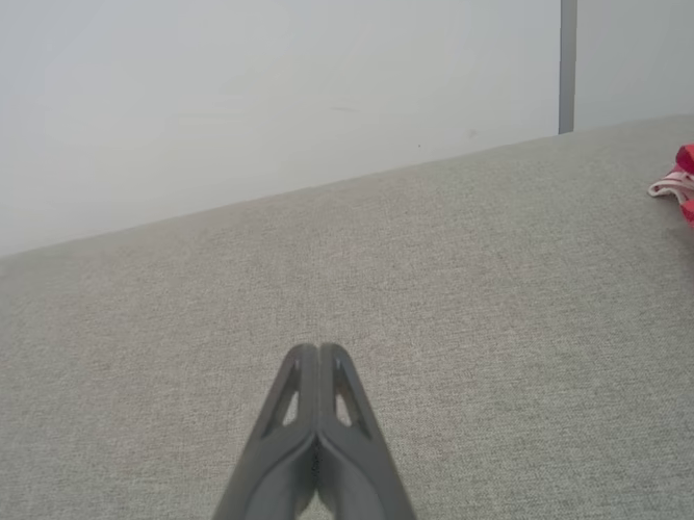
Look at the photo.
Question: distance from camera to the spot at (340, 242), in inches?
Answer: About 13.6 in.

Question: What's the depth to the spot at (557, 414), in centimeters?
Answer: About 20.9 cm.

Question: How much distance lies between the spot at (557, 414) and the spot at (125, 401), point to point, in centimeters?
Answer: About 20.4 cm.

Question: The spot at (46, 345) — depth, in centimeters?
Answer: About 31.5 cm.

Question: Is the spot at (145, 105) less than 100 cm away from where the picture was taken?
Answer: Yes.

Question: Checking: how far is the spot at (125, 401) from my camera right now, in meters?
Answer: About 0.257 m.

